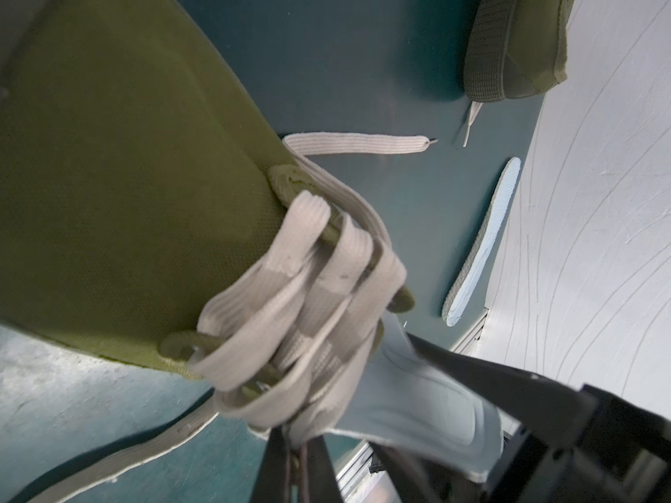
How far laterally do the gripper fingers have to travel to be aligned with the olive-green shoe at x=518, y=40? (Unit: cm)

15.8 cm right

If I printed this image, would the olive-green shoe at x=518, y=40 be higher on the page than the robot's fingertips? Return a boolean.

True

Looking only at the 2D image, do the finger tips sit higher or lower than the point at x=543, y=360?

Lower

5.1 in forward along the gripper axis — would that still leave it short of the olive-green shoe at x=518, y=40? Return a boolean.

True

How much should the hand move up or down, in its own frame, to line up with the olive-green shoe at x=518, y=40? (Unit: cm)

12.2 cm up

